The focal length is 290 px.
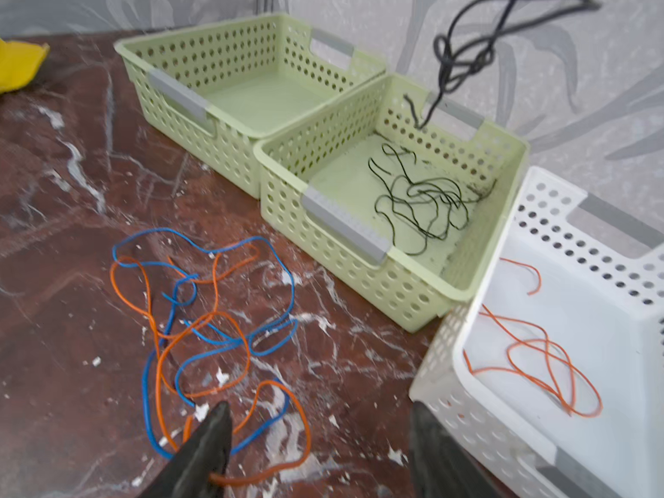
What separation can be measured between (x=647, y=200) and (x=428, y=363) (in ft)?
1.29

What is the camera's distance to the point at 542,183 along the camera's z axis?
347 millimetres

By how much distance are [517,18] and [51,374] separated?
619mm

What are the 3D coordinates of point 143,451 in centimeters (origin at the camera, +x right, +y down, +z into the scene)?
(-12.1, 12.0, 17.9)

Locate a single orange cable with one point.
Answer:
[540,359]

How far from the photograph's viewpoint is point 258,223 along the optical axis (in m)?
0.31

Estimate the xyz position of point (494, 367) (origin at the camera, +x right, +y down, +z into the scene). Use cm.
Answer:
(14.6, 10.0, 26.8)

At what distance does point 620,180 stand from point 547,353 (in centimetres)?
27.3

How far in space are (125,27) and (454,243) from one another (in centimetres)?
69.6

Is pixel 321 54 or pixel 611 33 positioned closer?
pixel 611 33

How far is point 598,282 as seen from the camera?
1.189ft

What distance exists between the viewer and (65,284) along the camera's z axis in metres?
0.22

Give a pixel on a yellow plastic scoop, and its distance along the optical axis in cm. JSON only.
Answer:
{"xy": [0, 64], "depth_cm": 34.1}

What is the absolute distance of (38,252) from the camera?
0.764ft

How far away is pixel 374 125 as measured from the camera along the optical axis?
1.516 ft

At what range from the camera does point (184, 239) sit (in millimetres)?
274

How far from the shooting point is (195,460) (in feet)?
0.22

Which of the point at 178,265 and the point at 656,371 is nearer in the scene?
the point at 178,265
